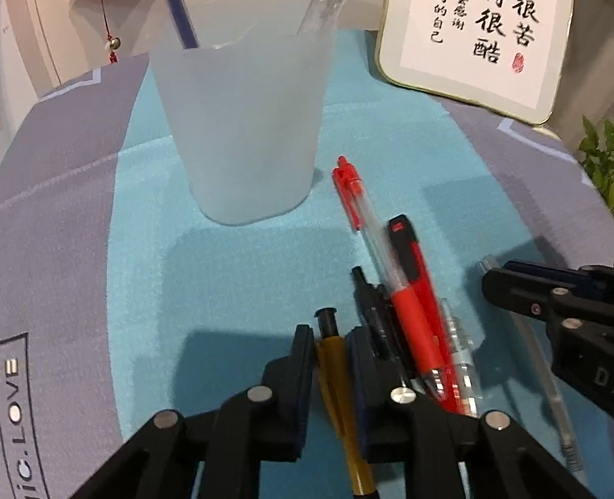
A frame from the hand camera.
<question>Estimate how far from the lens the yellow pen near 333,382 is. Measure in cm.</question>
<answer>11.1</answer>
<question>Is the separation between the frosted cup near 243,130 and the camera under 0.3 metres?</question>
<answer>yes</answer>
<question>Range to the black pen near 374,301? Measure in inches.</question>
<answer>5.1</answer>
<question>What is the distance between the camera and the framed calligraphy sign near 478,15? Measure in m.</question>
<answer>0.181</answer>
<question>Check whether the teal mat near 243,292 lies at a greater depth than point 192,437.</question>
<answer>yes</answer>
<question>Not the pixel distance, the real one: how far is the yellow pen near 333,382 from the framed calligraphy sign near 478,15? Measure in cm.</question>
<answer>30.3</answer>
